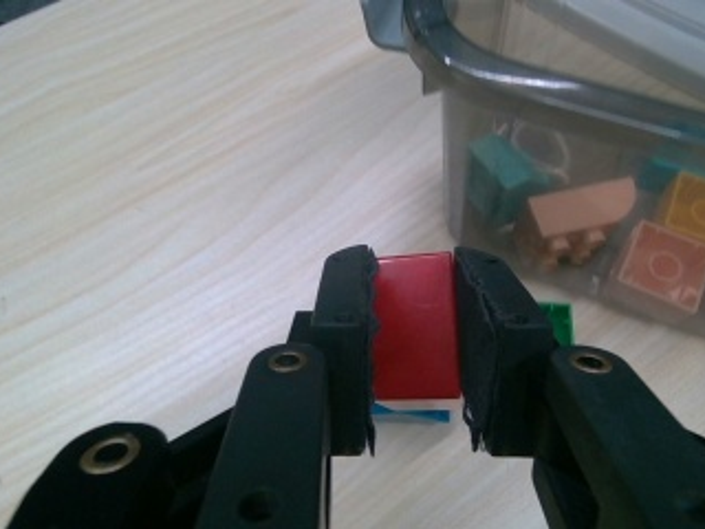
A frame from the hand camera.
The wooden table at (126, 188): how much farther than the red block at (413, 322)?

Estimated 0.174 metres.

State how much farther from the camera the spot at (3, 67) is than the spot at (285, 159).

0.057 metres behind.

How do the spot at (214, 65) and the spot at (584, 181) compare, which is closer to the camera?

The spot at (584, 181), I think.

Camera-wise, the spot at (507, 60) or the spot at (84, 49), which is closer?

It looks like the spot at (507, 60) is nearer.

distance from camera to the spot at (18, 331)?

It's about 0.245 metres away.

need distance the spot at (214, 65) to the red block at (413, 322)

My estimate is 0.271 metres.

